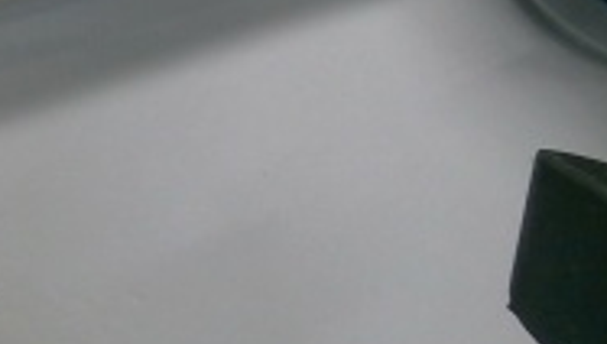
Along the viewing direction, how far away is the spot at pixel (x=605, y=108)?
28.0 cm
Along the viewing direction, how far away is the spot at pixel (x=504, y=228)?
23.6 cm
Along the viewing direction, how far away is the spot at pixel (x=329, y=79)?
25.3 cm
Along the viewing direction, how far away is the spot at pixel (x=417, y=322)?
20.9 cm
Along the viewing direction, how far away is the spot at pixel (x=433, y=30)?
28.1 cm
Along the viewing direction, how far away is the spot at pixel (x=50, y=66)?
22.6 cm
